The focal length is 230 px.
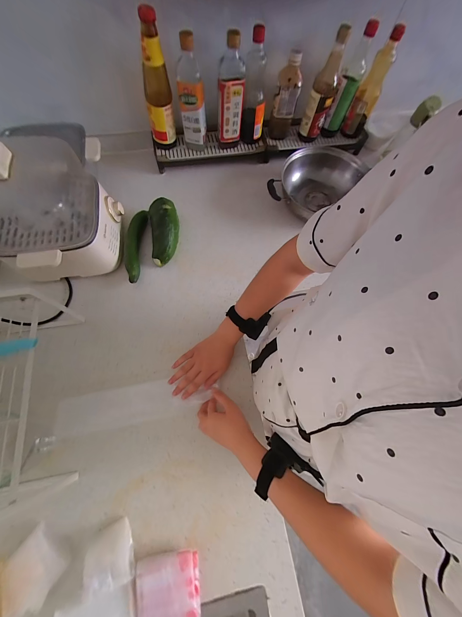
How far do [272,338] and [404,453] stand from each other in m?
0.291

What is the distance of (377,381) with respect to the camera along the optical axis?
0.574 ft

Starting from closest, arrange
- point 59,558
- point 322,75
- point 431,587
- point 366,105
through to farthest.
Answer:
point 431,587 → point 59,558 → point 322,75 → point 366,105

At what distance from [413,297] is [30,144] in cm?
70.9

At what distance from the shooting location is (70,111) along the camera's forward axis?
0.636 meters

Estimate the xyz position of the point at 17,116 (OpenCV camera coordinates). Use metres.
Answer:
(-0.589, -0.529, 0.636)

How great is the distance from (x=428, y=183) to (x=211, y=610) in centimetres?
66.3

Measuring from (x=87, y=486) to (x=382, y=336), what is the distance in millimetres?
569

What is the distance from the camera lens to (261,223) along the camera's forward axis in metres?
0.682

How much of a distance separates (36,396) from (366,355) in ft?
2.070

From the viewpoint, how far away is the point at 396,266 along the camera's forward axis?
0.178 m

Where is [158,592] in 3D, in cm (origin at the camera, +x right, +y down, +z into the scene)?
(-12.0, 46.6, 38.0)

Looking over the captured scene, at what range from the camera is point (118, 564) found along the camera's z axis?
0.389 metres

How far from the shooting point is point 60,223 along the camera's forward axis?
1.704 feet

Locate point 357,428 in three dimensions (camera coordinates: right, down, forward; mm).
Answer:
(104, 98, 190)

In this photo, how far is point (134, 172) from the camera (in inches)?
27.23

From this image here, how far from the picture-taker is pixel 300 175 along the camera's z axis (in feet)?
2.295

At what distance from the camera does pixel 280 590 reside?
1.334 ft

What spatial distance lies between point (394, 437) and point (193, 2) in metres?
0.791

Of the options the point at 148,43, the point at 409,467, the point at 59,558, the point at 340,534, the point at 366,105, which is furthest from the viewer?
the point at 366,105

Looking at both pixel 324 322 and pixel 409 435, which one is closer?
pixel 409 435

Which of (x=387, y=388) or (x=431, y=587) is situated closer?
(x=387, y=388)

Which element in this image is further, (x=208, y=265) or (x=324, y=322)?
(x=208, y=265)
